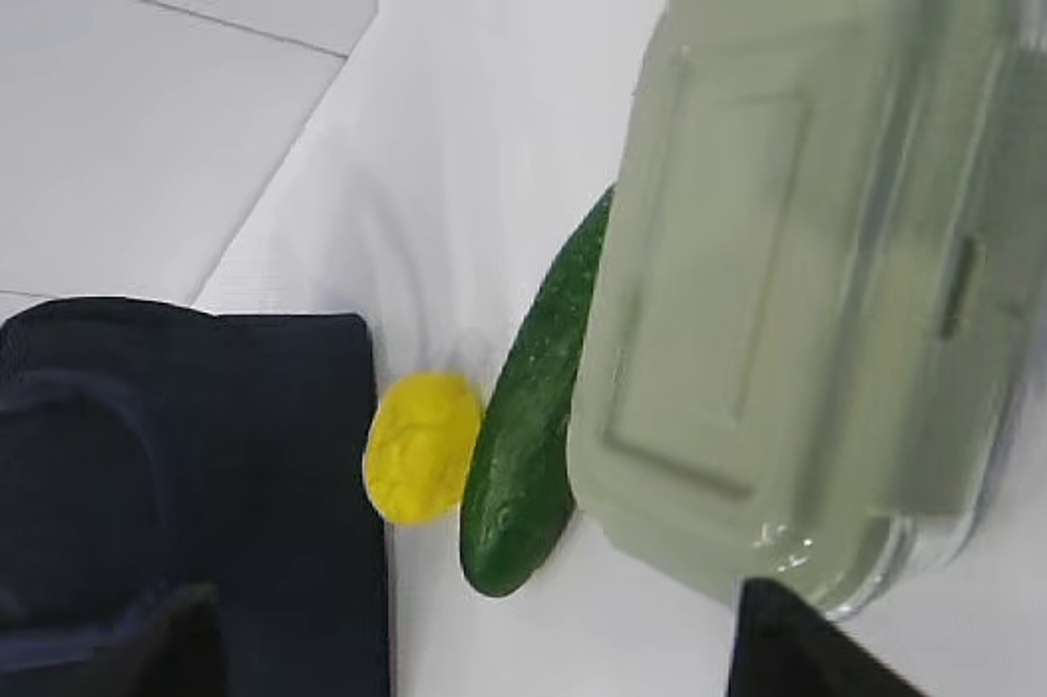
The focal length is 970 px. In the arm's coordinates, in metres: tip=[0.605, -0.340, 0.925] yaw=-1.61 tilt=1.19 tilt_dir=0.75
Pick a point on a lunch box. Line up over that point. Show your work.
Lunch box: at (795, 279)
Spot straight below the gripper: right of the image
Gap right in the image ≈ -0.014 m
Gap up in the image ≈ 0.076 m
Image right, in the arm's axes = (cos(yaw), sin(yaw)) = (cos(-1.61), sin(-1.61)) = (-0.039, -0.999)
Image up, in the arm's axes = (-sin(yaw), cos(yaw)) = (0.999, -0.039)
Move = gap right × image right + gap up × image up = -0.014 × (-0.039, -0.999) + 0.076 × (0.999, -0.039) = (0.076, 0.011) m
New position = tip + move = (0.605, -0.340) + (0.076, 0.011) = (0.681, -0.329) m
Length of the move = √(0.076² + 0.011²) = 0.077 m
Lined up to begin with (within 0.02 m)? 0.077 ≥ 0.02, so no
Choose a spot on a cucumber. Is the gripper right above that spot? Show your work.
Cucumber: at (526, 427)
Spot straight below the gripper: right of the image
Gap right in the image ≈ -0.148 m
Gap up in the image ≈ 0.085 m
Image right, in the arm's axes = (cos(yaw), sin(yaw)) = (cos(-1.61), sin(-1.61)) = (-0.039, -0.999)
Image up, in the arm's axes = (-sin(yaw), cos(yaw)) = (0.999, -0.039)
Move = gap right × image right + gap up × image up = -0.148 × (-0.039, -0.999) + 0.085 × (0.999, -0.039) = (0.091, 0.145) m
New position = tip + move = (0.605, -0.340) + (0.091, 0.145) = (0.696, -0.195) m
Length of the move = √(0.091² + 0.145²) = 0.171 m
Lined up (within 0.02 m)? 0.171 ≥ 0.02, so no
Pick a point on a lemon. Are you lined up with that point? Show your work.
Lemon: at (420, 449)
Spot straight below the gripper: right of the image
Gap right in the image ≈ -0.235 m
Gap up in the image ≈ 0.100 m
Image right, in the arm's axes = (cos(yaw), sin(yaw)) = (cos(-1.61), sin(-1.61)) = (-0.039, -0.999)
Image up, in the arm's axes = (-sin(yaw), cos(yaw)) = (0.999, -0.039)
Move = gap right × image right + gap up × image up = -0.235 × (-0.039, -0.999) + 0.100 × (0.999, -0.039) = (0.109, 0.231) m
New position = tip + move = (0.605, -0.340) + (0.109, 0.231) = (0.714, -0.109) m
Length of the move = √(0.109² + 0.231²) = 0.255 m
Lined up (within 0.02 m)? 0.255 ≥ 0.02, so no
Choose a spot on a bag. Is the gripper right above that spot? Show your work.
Bag: at (156, 520)
Spot straight below the gripper: right of the image
Gap right in the image ≈ -0.290 m
Gap up in the image ≈ 0.072 m
Image right, in the arm's axes = (cos(yaw), sin(yaw)) = (cos(-1.61), sin(-1.61)) = (-0.039, -0.999)
Image up, in the arm's axes = (-sin(yaw), cos(yaw)) = (0.999, -0.039)
Move = gap right × image right + gap up × image up = -0.290 × (-0.039, -0.999) + 0.072 × (0.999, -0.039) = (0.083, 0.287) m
New position = tip + move = (0.605, -0.340) + (0.083, 0.287) = (0.688, -0.053) m
Length of the move = √(0.083² + 0.287²) = 0.299 m
Lined up (within 0.02 m)? 0.299 ≥ 0.02, so no
